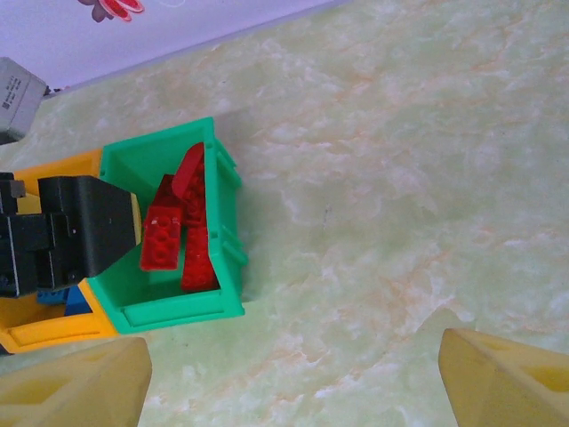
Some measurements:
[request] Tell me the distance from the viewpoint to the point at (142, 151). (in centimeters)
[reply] The point at (142, 151) sits about 34.9 cm away.
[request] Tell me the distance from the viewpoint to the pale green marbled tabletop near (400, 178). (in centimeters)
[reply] The pale green marbled tabletop near (400, 178) sits about 34.4 cm away.
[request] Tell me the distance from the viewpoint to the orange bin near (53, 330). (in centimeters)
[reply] The orange bin near (53, 330) sits about 32.2 cm away.
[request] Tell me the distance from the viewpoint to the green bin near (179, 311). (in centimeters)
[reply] The green bin near (179, 311) sits about 30.3 cm away.
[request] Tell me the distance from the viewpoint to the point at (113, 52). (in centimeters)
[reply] The point at (113, 52) sits about 52.3 cm away.
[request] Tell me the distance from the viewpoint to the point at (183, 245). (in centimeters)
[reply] The point at (183, 245) sits about 37.1 cm away.
